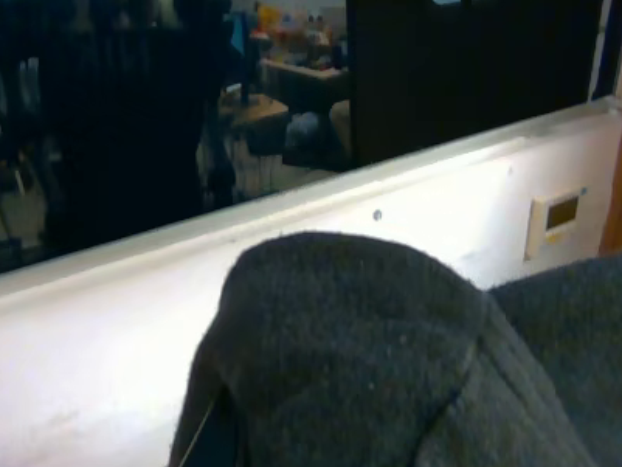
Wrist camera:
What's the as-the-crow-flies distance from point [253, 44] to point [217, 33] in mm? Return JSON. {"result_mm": 51}
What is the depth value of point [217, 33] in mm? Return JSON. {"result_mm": 629}
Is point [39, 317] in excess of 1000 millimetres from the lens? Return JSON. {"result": false}
